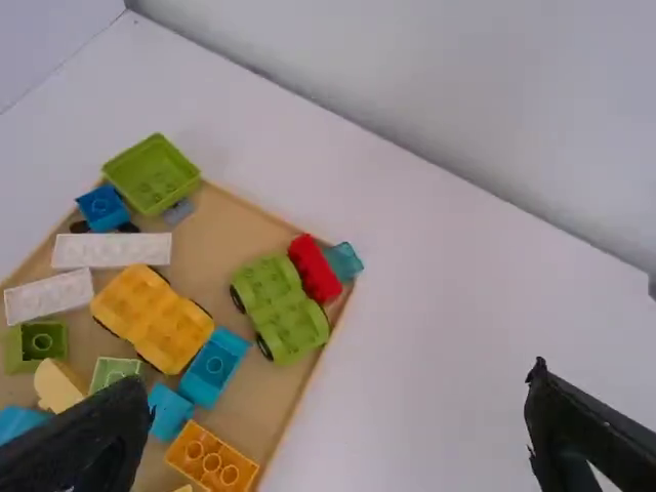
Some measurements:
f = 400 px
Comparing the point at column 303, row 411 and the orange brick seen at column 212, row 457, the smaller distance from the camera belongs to the orange brick seen at column 212, row 457.
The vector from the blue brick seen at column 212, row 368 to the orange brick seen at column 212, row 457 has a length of seven centimetres.
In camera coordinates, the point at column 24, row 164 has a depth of thirty-nine centimetres.
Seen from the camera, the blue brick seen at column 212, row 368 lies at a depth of thirty-three centimetres.
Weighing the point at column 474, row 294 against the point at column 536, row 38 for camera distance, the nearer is the point at column 536, row 38.
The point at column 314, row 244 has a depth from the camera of thirty-eight centimetres.
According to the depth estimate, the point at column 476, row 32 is thirty-seven centimetres from the camera.
